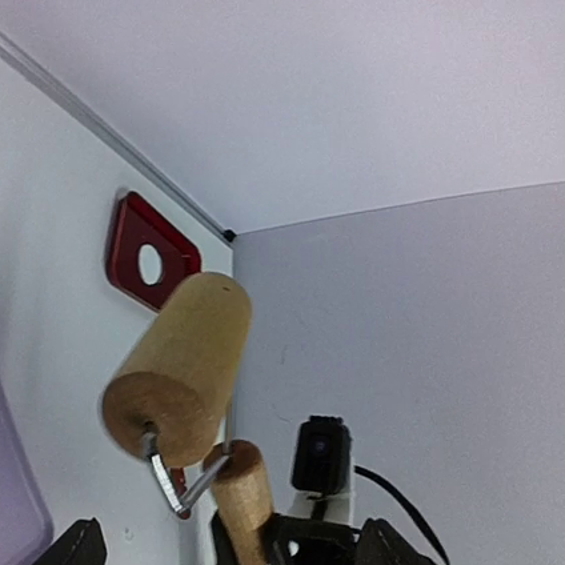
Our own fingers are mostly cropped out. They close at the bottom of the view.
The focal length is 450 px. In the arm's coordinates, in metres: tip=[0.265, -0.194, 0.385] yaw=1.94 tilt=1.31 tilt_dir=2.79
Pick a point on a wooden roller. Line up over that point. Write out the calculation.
Wooden roller: pixel (172, 385)
Spot straight below the gripper: left of the image
Gap right in the image ≈ 0.022 m
Gap up in the image ≈ 0.044 m
Image right, in the arm's axes = (cos(yaw), sin(yaw)) = (cos(1.94), sin(1.94)) = (-0.361, 0.933)
Image up, in the arm's axes = (-sin(yaw), cos(yaw)) = (-0.933, -0.361)
Move = gap right × image right + gap up × image up = 0.022 × (-0.361, 0.933) + 0.044 × (-0.933, -0.361) = (-0.049, 0.005) m
Target = tip + move = (0.265, -0.194) + (-0.049, 0.005) = (0.216, -0.189) m
Distance to move = √((-0.049)² + 0.005²) = 0.049 m
Lined up before moving (within 0.02 m)? 0.049 ≥ 0.02, so no
